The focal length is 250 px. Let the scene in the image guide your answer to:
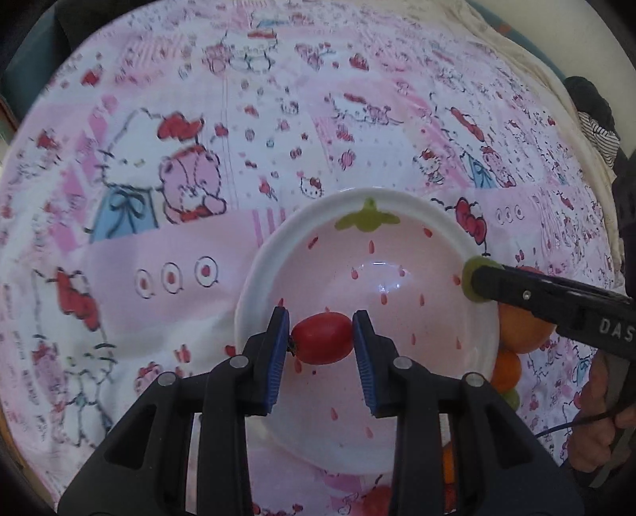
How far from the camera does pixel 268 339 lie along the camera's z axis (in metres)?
0.09

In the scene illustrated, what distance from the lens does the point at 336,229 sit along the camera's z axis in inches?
6.38

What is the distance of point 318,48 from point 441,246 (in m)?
0.28

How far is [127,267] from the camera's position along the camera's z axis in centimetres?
11.7

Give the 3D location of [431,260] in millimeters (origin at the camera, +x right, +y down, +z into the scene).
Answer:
(89, 5, 182)

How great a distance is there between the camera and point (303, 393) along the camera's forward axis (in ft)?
0.44

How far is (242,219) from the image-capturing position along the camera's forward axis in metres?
0.14

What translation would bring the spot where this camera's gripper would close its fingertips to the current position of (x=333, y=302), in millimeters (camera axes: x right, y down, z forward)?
(10, -3, 30)

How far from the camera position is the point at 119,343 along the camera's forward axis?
111 millimetres

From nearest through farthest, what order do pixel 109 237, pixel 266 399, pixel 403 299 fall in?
pixel 266 399 → pixel 109 237 → pixel 403 299

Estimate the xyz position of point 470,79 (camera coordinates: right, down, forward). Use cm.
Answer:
(28.2, -32.9, 30.4)

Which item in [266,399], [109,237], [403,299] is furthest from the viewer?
[403,299]

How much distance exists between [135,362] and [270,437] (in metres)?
0.10

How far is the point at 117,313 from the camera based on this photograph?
4.41 inches

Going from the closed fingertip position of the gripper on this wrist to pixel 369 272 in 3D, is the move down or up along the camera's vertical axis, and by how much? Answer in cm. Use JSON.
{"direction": "up", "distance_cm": 2.2}

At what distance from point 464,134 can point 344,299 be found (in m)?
0.24

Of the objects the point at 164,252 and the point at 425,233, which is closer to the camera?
the point at 164,252

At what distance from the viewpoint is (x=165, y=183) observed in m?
0.13

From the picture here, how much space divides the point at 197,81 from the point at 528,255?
1.311 ft

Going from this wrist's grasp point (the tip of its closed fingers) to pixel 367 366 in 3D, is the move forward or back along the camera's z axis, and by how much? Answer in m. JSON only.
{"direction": "back", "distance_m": 0.051}

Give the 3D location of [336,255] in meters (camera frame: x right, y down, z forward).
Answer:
(0.012, 0.001, 0.165)

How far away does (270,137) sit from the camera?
0.17 meters

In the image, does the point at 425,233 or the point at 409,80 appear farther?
the point at 409,80

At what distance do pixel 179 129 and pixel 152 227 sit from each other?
0.09 meters

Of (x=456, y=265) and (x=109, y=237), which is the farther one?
(x=456, y=265)

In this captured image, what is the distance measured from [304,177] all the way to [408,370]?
141 mm

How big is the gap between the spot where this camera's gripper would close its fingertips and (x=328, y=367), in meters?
0.04
